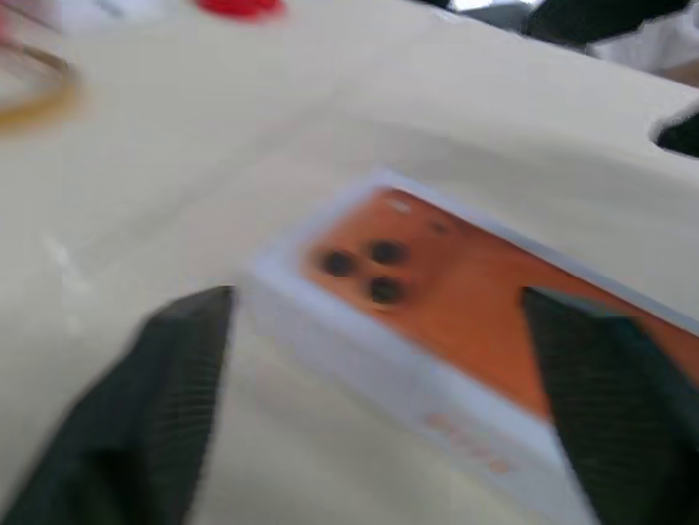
The estimated depth of the point at (540, 294) from the camera is ten centimetres.
The direct distance between the point at (396, 230) and the point at (540, 294) works out to nine centimetres.
The estimated distance from the point at (23, 48) to the point at (557, 17) is thirty-six centimetres.
